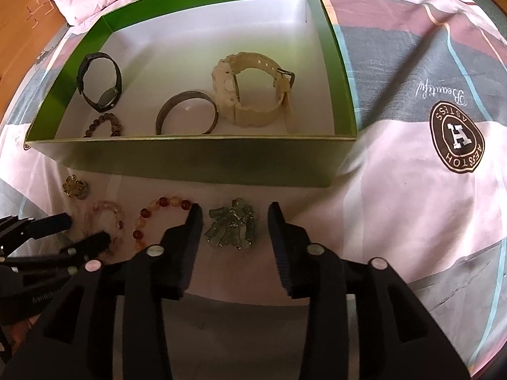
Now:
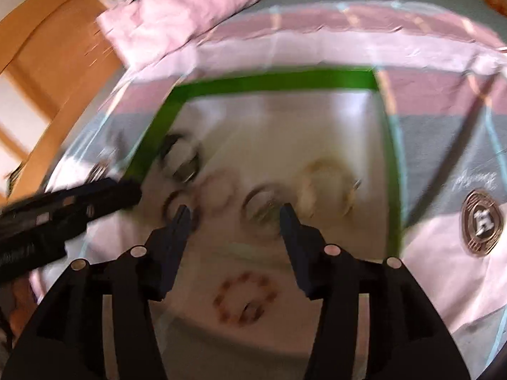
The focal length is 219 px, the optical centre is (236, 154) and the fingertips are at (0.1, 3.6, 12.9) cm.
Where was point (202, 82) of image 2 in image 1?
[127, 6]
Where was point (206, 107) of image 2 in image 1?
[133, 34]
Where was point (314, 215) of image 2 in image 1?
[238, 106]
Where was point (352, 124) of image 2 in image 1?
[287, 33]
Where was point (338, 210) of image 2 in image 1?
[272, 104]
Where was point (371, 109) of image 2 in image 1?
[308, 15]
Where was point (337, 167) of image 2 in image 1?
[265, 60]
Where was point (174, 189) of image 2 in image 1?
[98, 116]
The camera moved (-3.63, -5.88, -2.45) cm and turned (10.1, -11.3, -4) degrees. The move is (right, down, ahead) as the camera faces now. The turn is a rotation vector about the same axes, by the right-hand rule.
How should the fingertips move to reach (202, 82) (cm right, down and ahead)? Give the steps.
In image 1: (127, 6)
Lens distortion: too large to triangulate
Depth by eye ≈ 28.9 cm
Right of the camera ≈ -4.7 cm
Down from the camera ≈ -9.9 cm
From the fingertips = (right, down, depth) − fingertips = (-4.7, -9.9, 28.9) − (0.1, 3.6, 12.9) = (-4.8, -13.5, 16.0) cm
Between the fingers? no
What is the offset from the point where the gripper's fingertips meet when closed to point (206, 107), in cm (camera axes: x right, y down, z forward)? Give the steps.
In image 1: (133, 34)
Lens distortion: too large to triangulate
Depth by eye ≈ 33.1 cm
Right of the camera = (x − centre x) × depth / focal length = (206 − 236) × 33.1 / 219 = -4.5 cm
Down from the camera = (y − centre y) × depth / focal length = (107 − 154) × 33.1 / 219 = -7.1 cm
From the fingertips = (right, down, depth) − fingertips = (-4.5, -7.1, 33.1) − (0.1, 3.6, 12.9) = (-4.6, -10.7, 20.2) cm
Between the fingers? no
